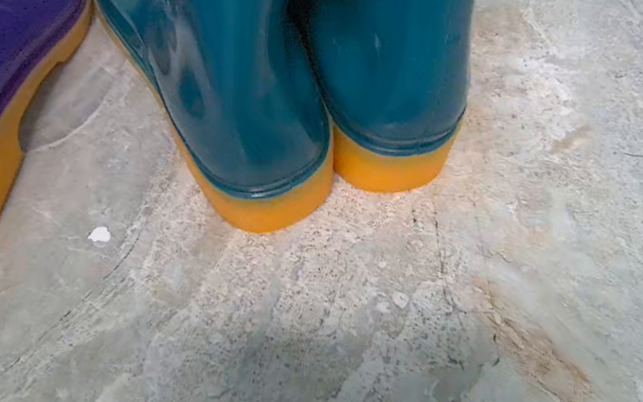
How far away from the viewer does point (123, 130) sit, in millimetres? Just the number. 247
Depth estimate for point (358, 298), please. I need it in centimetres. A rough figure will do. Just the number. 21
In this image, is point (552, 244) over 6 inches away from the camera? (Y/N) Y
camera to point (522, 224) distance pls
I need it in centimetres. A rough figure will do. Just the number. 24
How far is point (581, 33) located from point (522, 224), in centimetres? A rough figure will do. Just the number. 15
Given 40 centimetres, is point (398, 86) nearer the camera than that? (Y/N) Y
